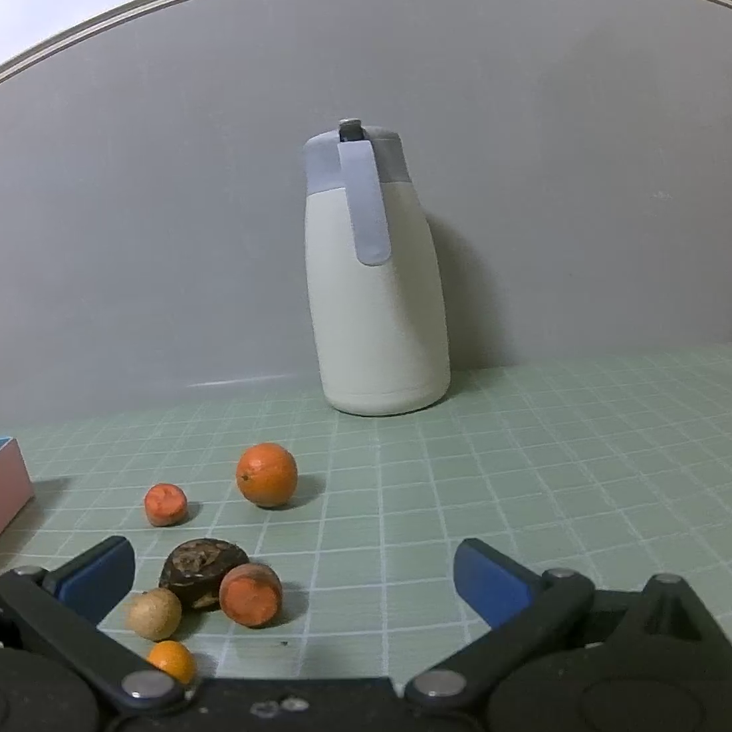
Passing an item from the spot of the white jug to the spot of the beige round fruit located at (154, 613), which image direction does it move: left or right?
left

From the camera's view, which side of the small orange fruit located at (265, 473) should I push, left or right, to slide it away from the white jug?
right

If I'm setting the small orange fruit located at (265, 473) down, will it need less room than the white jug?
yes

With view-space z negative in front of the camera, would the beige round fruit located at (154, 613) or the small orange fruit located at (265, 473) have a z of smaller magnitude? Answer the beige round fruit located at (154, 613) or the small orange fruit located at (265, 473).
the beige round fruit

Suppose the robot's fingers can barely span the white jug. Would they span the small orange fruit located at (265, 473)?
yes

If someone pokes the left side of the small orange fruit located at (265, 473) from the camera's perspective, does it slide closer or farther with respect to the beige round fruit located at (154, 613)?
farther

